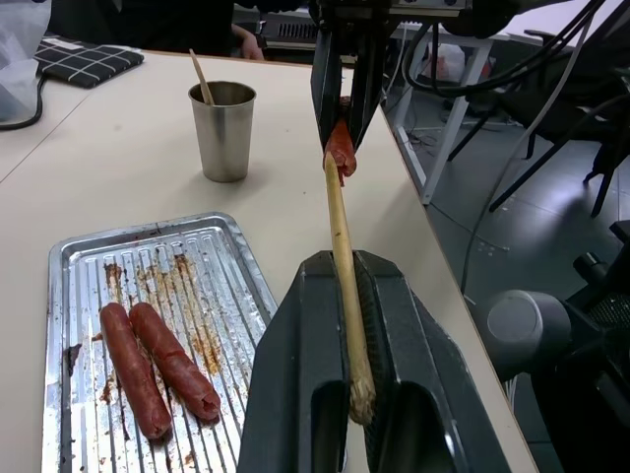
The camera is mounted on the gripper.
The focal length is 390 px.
Prompt: How long is the cup from one end to the other?
A) 7.0 inches
B) 2.1 inches
C) 12.7 inches
D) 3.9 inches
Response: D

Prompt: How wide does the hand have to open to take the cup?
A) 1.0 inches
B) 4.0 inches
C) 2.0 inches
Response: C

Prompt: Which is farther out, the wooden skewer located at 361,381 or the reddish-brown sausage located at 132,365?
A) the wooden skewer
B) the reddish-brown sausage
Response: B

Prompt: Determine the distance from the reddish-brown sausage located at 132,365 to the ridged silver tray located at 191,266.
A) 1.9 inches
B) 1.0 inches
C) 7.1 inches
D) 3.7 inches
Response: D

